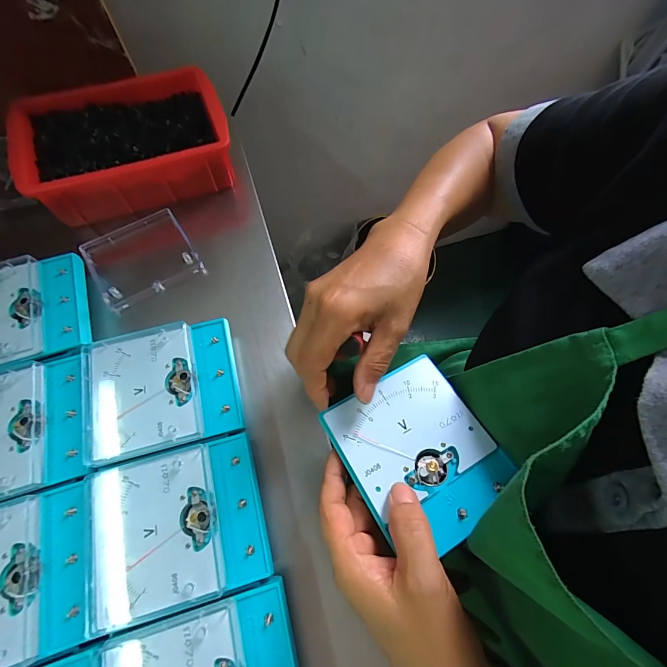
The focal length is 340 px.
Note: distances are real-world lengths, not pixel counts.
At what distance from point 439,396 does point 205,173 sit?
0.329 meters

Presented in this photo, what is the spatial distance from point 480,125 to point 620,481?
0.310 m

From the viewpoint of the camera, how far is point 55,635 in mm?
216

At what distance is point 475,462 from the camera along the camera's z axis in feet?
0.751

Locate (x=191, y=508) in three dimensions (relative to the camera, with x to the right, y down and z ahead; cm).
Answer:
(-10.2, 12.6, 24.7)

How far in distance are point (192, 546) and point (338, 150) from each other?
738mm

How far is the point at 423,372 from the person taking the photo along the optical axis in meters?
0.262

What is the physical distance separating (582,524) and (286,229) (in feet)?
2.747

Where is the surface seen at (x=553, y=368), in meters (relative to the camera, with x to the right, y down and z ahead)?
(0.125, 0.020, 0.196)

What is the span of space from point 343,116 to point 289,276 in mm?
416

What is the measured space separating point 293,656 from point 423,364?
0.697 ft

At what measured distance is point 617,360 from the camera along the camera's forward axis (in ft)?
0.552

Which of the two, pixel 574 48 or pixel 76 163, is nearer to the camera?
pixel 76 163

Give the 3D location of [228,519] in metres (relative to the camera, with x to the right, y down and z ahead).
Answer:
(-0.075, 0.133, 0.246)

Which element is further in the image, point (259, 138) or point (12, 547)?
point (259, 138)

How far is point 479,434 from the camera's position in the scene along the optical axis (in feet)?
0.781

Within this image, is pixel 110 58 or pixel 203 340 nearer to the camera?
pixel 203 340

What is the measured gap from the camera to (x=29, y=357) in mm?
282

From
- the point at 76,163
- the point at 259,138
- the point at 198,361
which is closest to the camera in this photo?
the point at 198,361

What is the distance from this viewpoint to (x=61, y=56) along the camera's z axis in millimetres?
342

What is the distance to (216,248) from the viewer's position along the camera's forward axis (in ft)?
1.243

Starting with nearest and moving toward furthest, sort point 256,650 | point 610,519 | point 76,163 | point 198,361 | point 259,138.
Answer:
point 610,519, point 256,650, point 198,361, point 76,163, point 259,138

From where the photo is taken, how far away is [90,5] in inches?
12.37
